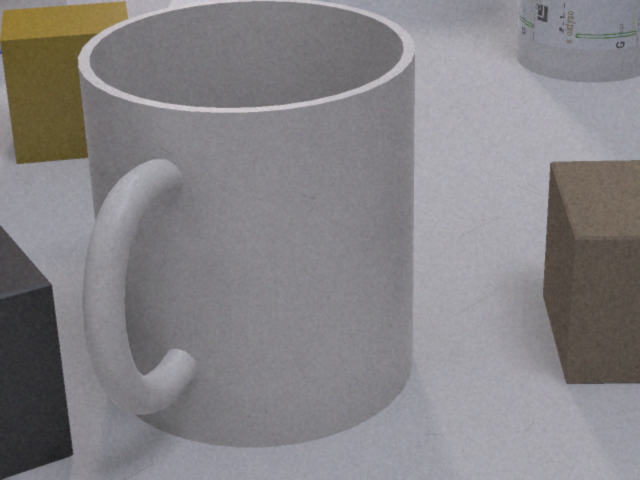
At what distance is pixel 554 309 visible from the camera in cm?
43.0

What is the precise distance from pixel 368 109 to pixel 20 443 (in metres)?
0.13

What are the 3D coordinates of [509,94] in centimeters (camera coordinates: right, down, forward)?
(8.2, -6.3, 61.4)

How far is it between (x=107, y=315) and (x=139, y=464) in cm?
6.3

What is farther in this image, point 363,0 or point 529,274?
point 363,0

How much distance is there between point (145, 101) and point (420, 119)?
0.844ft

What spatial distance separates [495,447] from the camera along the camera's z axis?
383mm

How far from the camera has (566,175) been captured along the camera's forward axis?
423mm

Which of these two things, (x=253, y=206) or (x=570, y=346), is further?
(x=570, y=346)

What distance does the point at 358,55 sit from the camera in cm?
41.2

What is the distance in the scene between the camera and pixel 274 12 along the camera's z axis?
420 mm

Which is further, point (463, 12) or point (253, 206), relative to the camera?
point (463, 12)

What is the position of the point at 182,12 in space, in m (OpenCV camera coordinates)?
(-0.040, -0.067, 0.414)

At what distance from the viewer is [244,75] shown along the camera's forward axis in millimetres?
429

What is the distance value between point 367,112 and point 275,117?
1.02 inches

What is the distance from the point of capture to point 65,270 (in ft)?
1.57

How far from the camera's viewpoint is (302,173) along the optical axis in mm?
351
